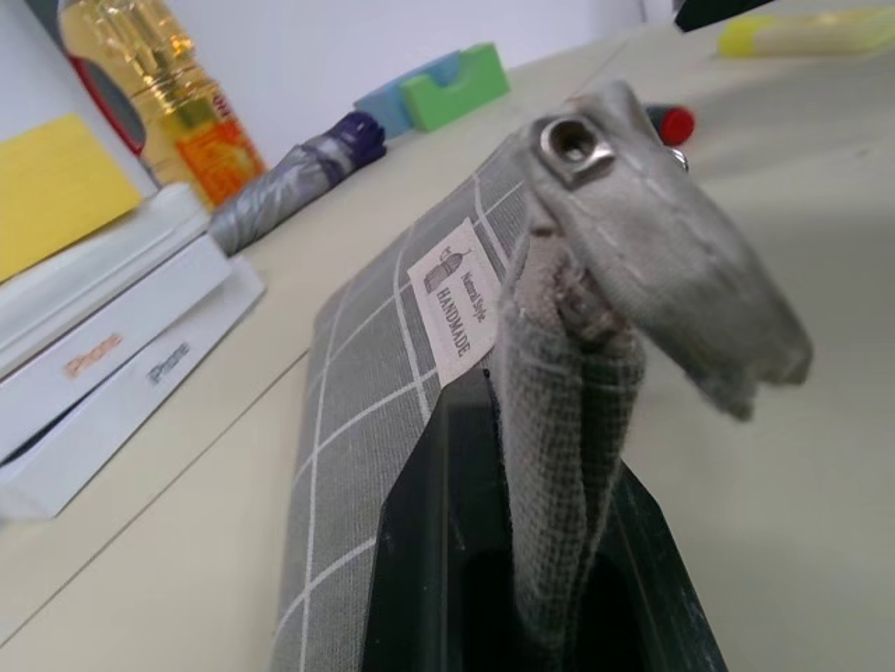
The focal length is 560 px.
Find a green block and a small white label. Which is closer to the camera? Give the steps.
Green block: pixel (434, 105), depth ≈ 58.7 cm
Small white label: pixel (455, 280), depth ≈ 14.8 cm
Comparison: 14.8 < 58.7
Answer: small white label
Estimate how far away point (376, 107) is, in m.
0.62
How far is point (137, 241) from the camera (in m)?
0.30
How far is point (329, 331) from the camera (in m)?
0.21
